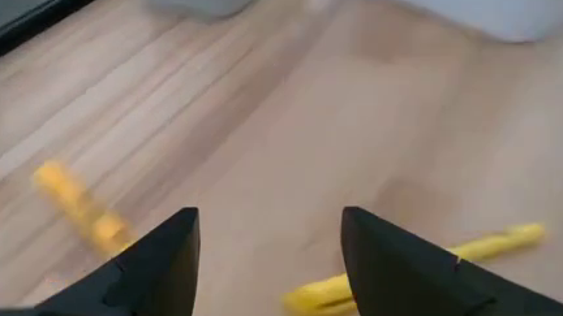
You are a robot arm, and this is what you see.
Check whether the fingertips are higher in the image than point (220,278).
Yes.
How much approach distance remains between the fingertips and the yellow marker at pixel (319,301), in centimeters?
Roughly 6.9 centimeters ahead of the tips.
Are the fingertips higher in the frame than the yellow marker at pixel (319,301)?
Yes.
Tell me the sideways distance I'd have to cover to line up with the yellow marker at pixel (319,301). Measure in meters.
It's 0.030 meters right.
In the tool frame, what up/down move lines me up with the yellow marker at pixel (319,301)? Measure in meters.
You'd move 0.078 meters down.
